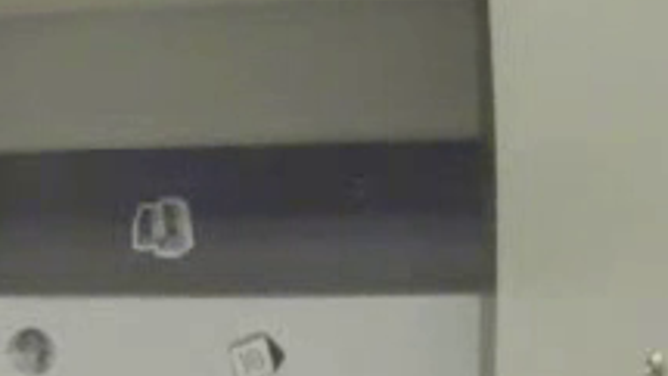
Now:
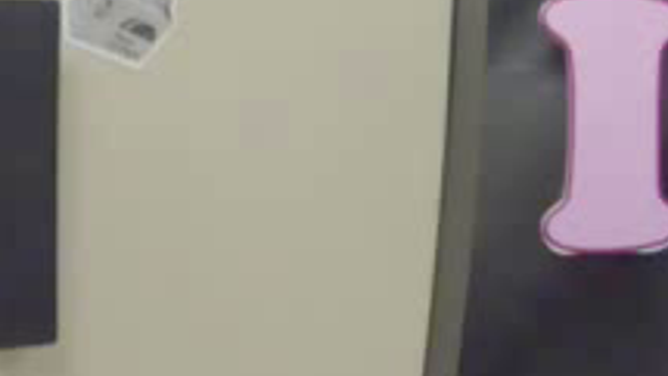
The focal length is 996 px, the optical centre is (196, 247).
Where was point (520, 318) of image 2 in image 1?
out of view
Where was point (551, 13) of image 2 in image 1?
out of view
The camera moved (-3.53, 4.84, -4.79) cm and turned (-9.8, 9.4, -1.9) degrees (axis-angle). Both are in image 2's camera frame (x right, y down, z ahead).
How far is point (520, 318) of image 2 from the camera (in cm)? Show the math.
Match in image 1: out of view, so can't triangulate
Depth ≈ 107.1 cm
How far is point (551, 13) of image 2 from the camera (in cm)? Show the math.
Match in image 1: out of view, so can't triangulate
Depth ≈ 100.8 cm
